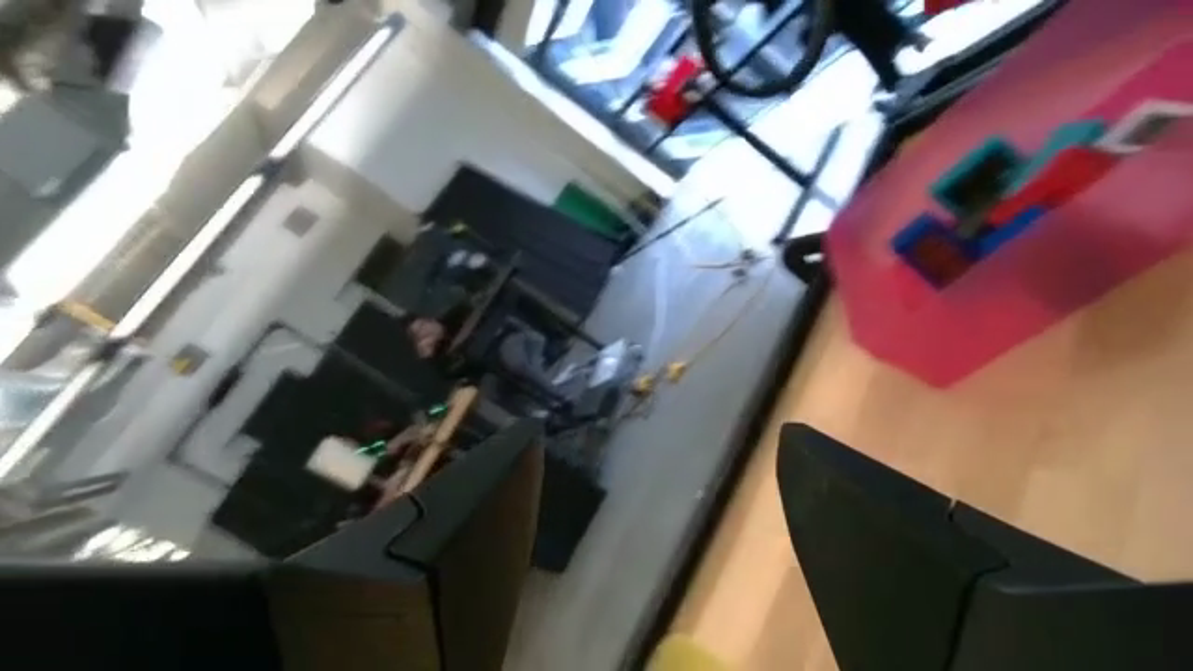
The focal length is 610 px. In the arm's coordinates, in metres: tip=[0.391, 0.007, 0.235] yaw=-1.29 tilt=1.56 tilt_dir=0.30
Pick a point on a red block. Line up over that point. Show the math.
Red block: at (1083, 164)
Where the gripper would land: below the image
Gap right in the image ≈ 0.204 m
Gap up in the image ≈ 0.288 m
Image right, in the arm's axes = (cos(yaw), sin(yaw)) = (cos(-1.29), sin(-1.29)) = (0.277, -0.961)
Image up, in the arm's axes = (-sin(yaw), cos(yaw)) = (0.961, 0.277)
Move = gap right × image right + gap up × image up = 0.204 × (0.277, -0.961) + 0.288 × (0.961, 0.277) = (0.333, -0.116) m
Target = tip + move = (0.391, 0.007) + (0.333, -0.116) = (0.724, -0.109) m
Distance to move = √(0.333² + (-0.116)²) = 0.353 m
Already lined up (within 0.02 m)? 0.353 ≥ 0.02, so no
